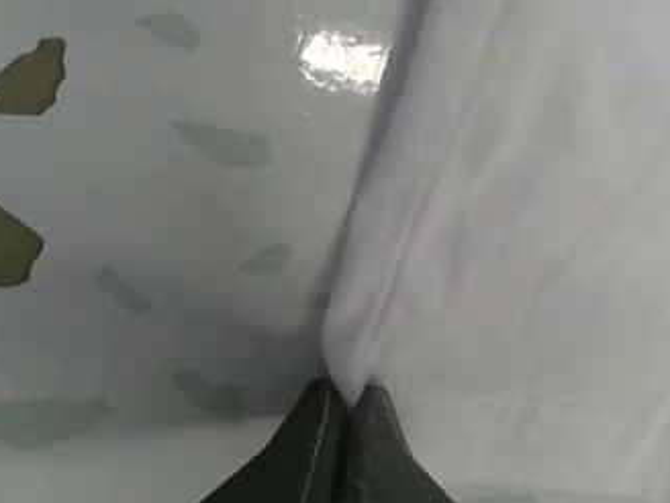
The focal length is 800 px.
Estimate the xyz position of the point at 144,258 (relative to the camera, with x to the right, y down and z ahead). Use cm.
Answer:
(-3.0, 0.1, 12.9)

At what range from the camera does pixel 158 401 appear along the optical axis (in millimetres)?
144

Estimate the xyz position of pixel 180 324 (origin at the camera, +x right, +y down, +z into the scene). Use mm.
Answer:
(-26, 12, 136)

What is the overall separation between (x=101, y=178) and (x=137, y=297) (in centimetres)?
2.2

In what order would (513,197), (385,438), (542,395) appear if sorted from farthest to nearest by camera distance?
(542,395)
(513,197)
(385,438)

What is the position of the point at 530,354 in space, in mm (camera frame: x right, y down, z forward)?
(38, 20, 154)

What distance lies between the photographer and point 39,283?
12.7 centimetres

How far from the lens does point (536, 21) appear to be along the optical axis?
11.8cm

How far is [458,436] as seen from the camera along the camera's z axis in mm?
162

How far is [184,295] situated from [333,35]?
4.9 centimetres

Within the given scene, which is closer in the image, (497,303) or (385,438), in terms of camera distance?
(385,438)

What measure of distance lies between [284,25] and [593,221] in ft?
0.213

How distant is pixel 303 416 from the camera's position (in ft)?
0.396

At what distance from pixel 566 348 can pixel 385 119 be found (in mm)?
64

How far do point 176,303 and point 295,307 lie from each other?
0.066 ft

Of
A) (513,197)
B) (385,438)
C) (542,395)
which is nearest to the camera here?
(385,438)

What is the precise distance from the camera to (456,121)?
0.408 feet

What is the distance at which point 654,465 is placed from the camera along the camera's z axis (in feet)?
0.592

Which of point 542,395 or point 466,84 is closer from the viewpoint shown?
point 466,84

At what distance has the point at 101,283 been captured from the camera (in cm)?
13.0

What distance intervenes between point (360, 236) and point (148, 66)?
43 millimetres

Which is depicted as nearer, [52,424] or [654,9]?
[654,9]

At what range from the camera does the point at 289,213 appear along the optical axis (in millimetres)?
130
